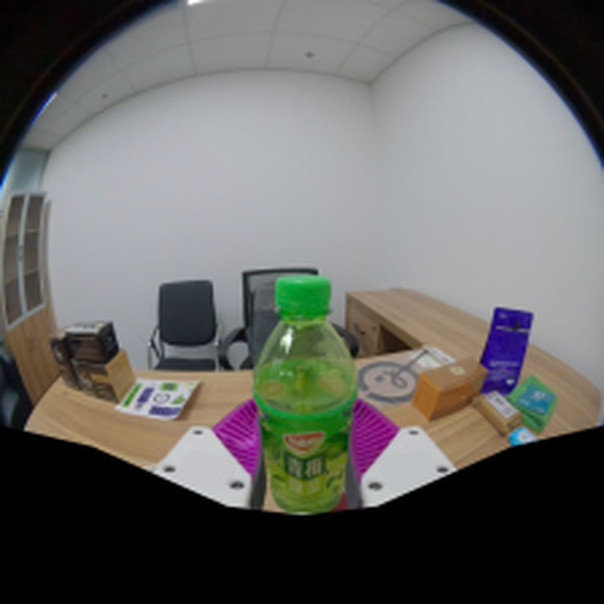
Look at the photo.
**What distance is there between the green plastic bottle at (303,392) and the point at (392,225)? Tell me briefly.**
I get 152.4 centimetres.

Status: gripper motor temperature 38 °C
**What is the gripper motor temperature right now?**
The gripper motor temperature is 38 °C.

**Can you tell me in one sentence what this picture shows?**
A wide, fisheye view of an office shows a drink bottle held up close in front of a wooden desk, with various packages on the desk and dark chairs behind it.

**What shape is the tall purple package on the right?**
It is roughly an upright rectangle.

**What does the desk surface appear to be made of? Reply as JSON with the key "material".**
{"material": "wood or wood-effect laminate"}

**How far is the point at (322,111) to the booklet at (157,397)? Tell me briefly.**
179.6 centimetres or so.

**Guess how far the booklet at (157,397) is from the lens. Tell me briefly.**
The booklet at (157,397) sits about 39.2 centimetres away.

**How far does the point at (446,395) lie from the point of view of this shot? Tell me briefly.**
I'd estimate 31.3 centimetres.

